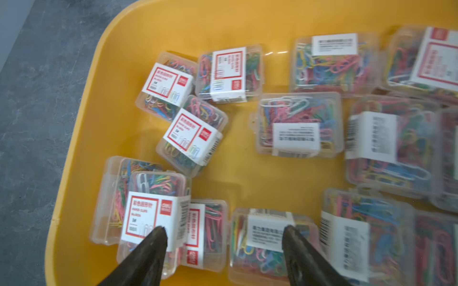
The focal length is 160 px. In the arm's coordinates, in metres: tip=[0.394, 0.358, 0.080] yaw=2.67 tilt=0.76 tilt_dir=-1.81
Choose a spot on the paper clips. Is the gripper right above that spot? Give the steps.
Paper clips: at (205, 230)
Where the gripper would land: (236, 221)
Error right in the image ≈ -0.027 m
Error up in the image ≈ -0.008 m
Image right, in the arm's axes = (cos(yaw), sin(yaw)) = (cos(2.67), sin(2.67)) = (-0.891, 0.454)
Image up, in the arm's axes = (-sin(yaw), cos(yaw)) = (-0.454, -0.891)
Move = error right * image right + error up * image up = -0.027 * (-0.891, 0.454) + (-0.008) * (-0.454, -0.891) = (0.028, -0.005) m
Target = tip + move = (0.394, 0.358) + (0.028, -0.005) = (0.422, 0.353) m
Distance to move = sqrt(0.028^2 + (-0.005)^2) = 0.028 m
Lined up (within 0.02 m)? 0.028 >= 0.02, so no
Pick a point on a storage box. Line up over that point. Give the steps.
Storage box: at (74, 173)
Where the gripper would land: (236, 221)
Error right in the image ≈ -0.127 m
Error up in the image ≈ 0.034 m
Image right, in the arm's axes = (cos(yaw), sin(yaw)) = (cos(2.67), sin(2.67)) = (-0.891, 0.454)
Image up, in the arm's axes = (-sin(yaw), cos(yaw)) = (-0.454, -0.891)
Move = error right * image right + error up * image up = -0.127 * (-0.891, 0.454) + 0.034 * (-0.454, -0.891) = (0.098, -0.088) m
Target = tip + move = (0.394, 0.358) + (0.098, -0.088) = (0.492, 0.270) m
Distance to move = sqrt(0.098^2 + (-0.088)^2) = 0.132 m
Already lined up (within 0.02 m)? 0.132 >= 0.02, so no
